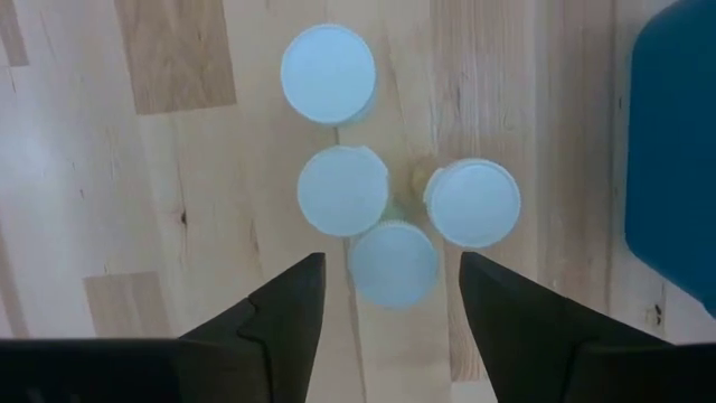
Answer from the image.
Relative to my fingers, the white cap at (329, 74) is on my left.
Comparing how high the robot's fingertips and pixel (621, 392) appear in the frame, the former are higher.
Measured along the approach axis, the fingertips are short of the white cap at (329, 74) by 10 mm.
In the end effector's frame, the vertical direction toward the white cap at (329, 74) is up.
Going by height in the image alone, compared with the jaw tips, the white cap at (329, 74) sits higher.
